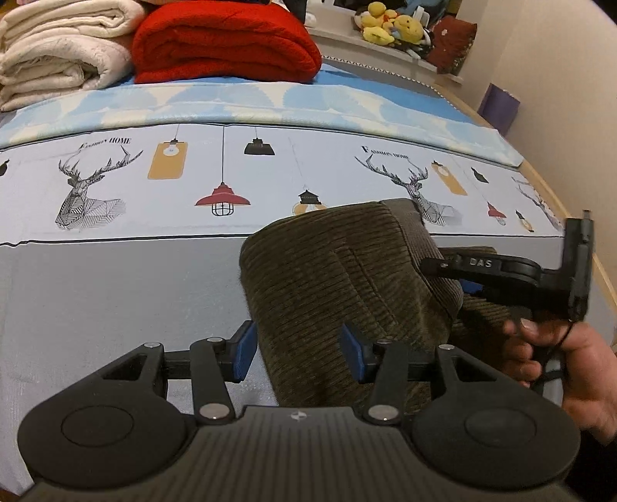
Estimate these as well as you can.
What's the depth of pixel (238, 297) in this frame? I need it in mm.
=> 319 mm
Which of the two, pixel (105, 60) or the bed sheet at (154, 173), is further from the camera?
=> Pixel (105, 60)
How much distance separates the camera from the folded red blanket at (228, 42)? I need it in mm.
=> 618 mm
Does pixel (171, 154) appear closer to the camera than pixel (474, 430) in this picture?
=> No
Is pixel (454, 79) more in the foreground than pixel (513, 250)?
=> No
